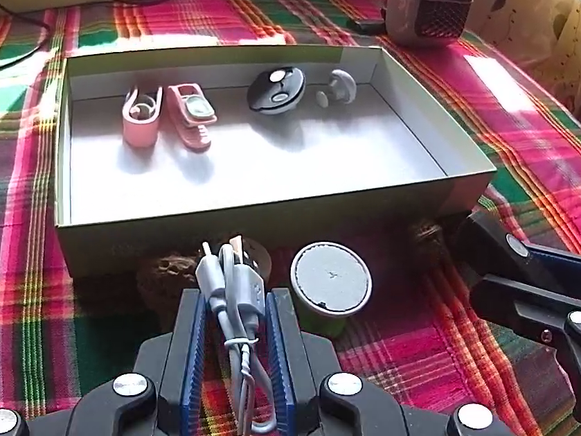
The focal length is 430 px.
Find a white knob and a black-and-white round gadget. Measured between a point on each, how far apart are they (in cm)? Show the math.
White knob: pixel (339, 86), depth ≈ 29.2 cm
Black-and-white round gadget: pixel (277, 90), depth ≈ 27.7 cm
Gap in the image plane ≈ 4.7 cm
Depth gap = 29.2 - 27.7 = 1.5 cm
Straight-line distance = sqrt(gap in the image plane^2 + depth gap^2) = sqrt(4.7^2 + 1.5^2) = 4.9 cm
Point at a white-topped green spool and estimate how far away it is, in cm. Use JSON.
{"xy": [331, 288], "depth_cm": 16.0}
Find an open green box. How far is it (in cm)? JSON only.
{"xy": [269, 215], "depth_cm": 18.6}
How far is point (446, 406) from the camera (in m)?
0.15
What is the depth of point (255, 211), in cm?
18.2
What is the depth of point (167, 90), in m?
0.26
